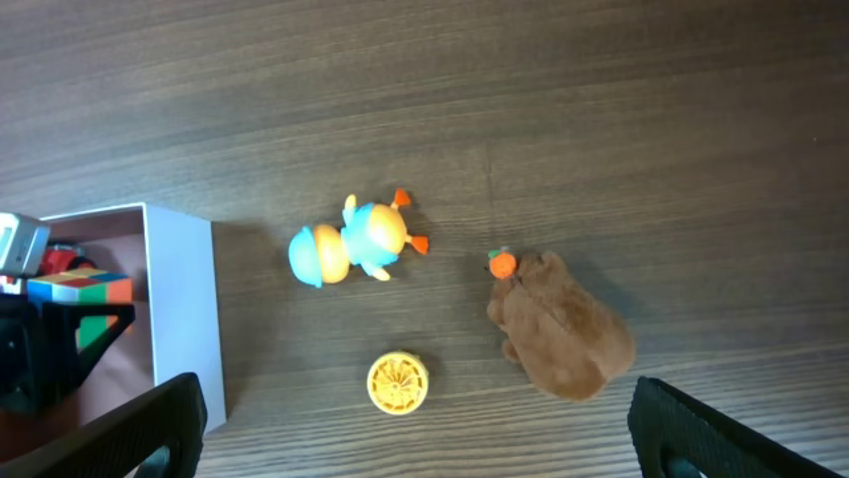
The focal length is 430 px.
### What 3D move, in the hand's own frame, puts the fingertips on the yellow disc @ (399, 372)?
left by 1.9 centimeters, down by 18.3 centimeters, forward by 21.1 centimeters

